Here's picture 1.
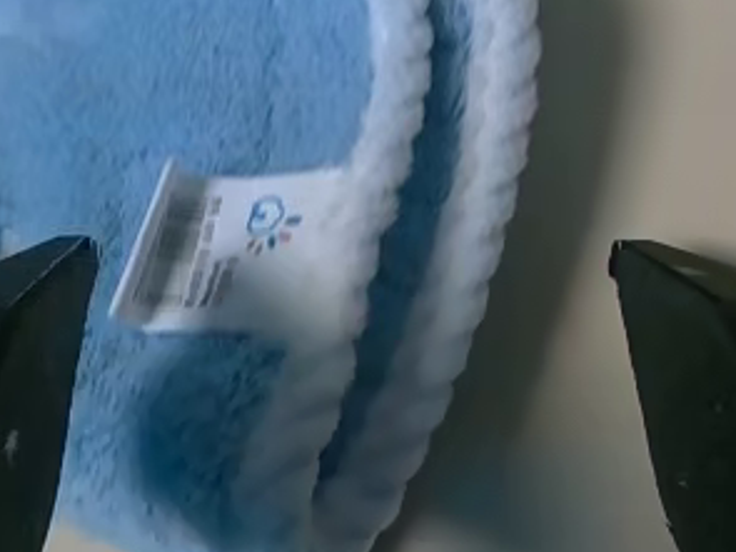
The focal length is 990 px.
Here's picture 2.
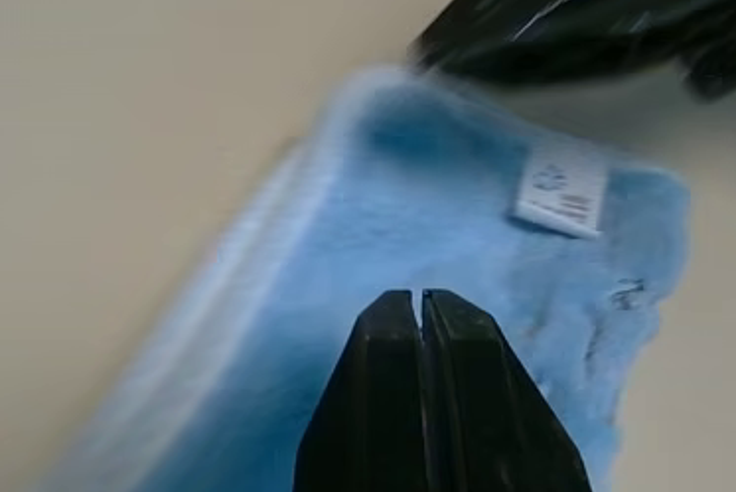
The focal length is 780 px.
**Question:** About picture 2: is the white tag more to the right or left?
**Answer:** Right.

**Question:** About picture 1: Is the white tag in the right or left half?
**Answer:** Left.

